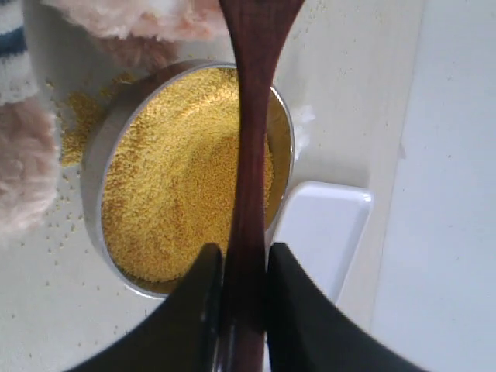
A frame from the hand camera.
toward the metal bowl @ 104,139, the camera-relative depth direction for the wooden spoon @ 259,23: farther
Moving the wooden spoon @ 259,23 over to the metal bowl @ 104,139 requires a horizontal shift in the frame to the left.
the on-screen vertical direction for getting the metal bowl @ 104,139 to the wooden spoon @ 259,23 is up
